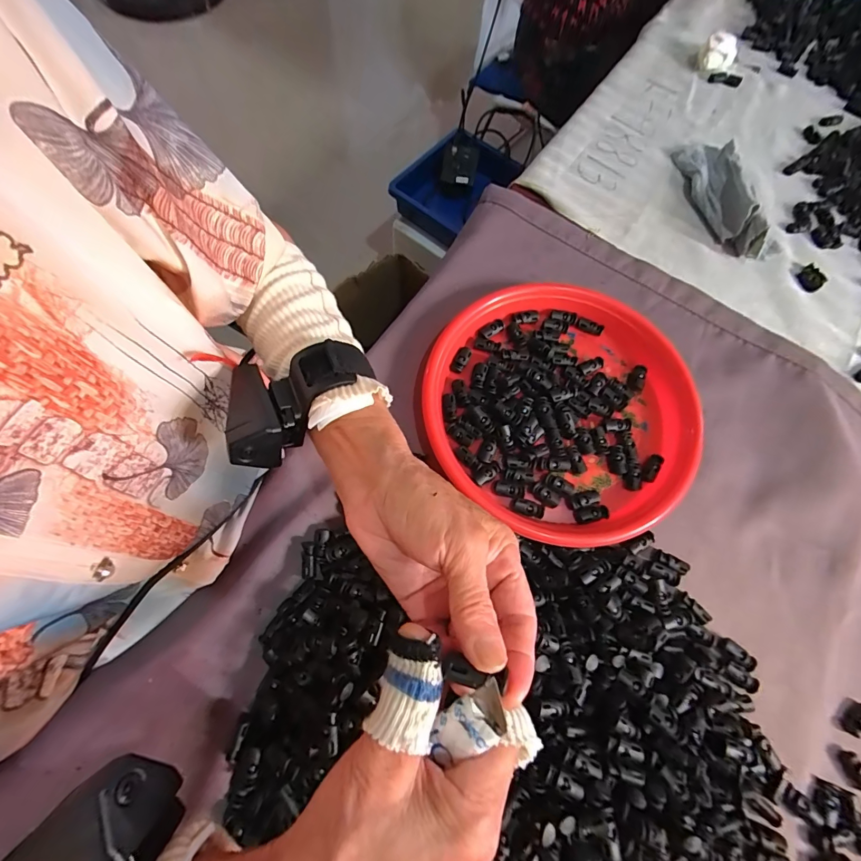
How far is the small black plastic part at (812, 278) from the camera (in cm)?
47.1
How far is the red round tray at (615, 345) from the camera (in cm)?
39.0
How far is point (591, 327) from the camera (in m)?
0.427
